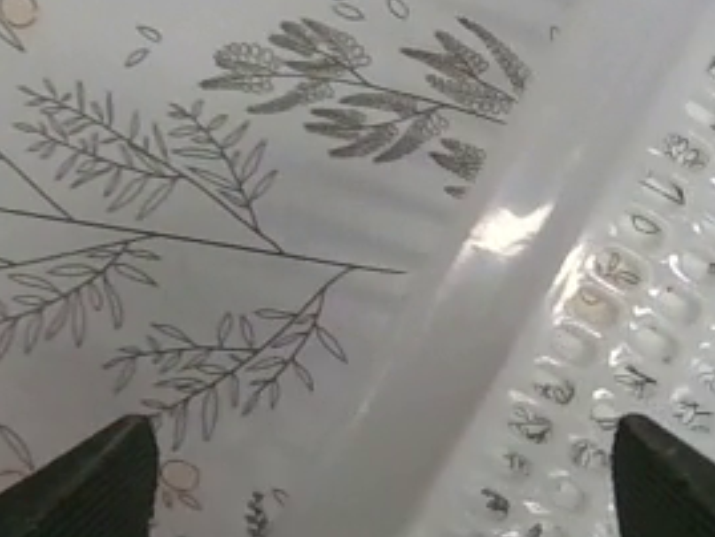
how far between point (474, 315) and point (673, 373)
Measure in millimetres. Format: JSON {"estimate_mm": 48}
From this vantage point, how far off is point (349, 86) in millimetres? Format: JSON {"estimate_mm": 218}
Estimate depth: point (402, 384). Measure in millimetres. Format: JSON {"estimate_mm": 223}
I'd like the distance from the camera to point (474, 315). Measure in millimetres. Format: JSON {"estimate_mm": 224}
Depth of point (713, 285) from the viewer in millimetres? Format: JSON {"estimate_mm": 230}
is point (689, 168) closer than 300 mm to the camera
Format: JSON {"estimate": true}
